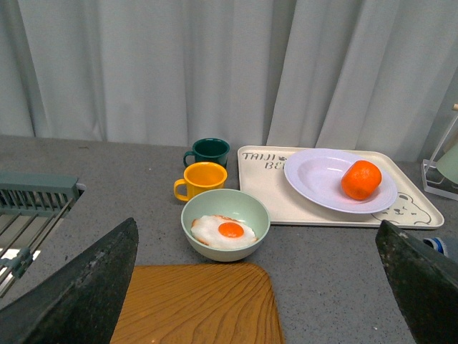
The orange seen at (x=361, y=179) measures 0.062 m across.
